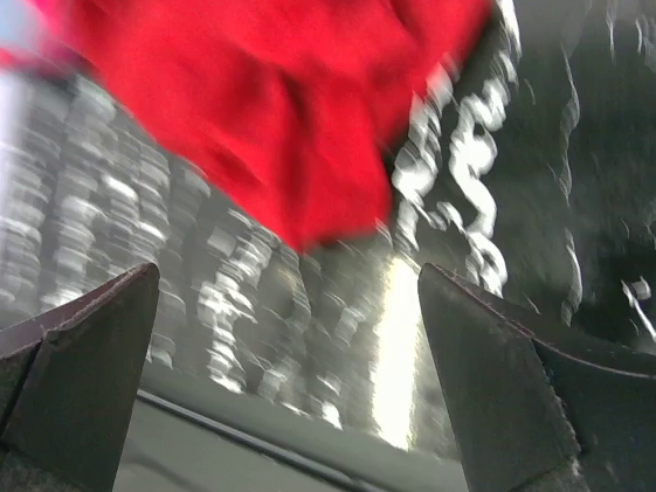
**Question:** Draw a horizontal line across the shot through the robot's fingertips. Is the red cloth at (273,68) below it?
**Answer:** No.

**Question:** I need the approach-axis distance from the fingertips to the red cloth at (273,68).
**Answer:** Estimated 22.9 centimetres.

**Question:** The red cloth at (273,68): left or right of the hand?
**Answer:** Confirmed: left.

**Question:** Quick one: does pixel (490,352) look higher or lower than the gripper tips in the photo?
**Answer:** In the photo, pixel (490,352) appears lower than the gripper tips.

